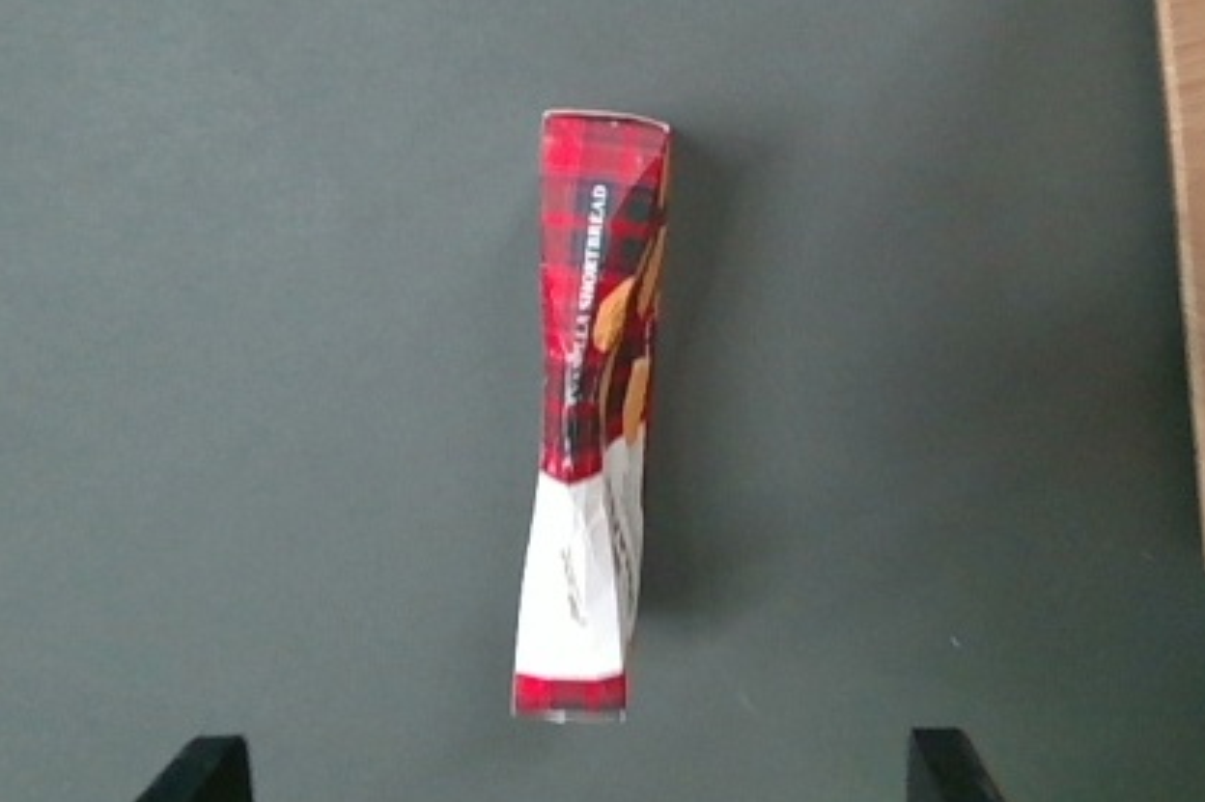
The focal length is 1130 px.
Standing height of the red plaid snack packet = 11.3 centimeters
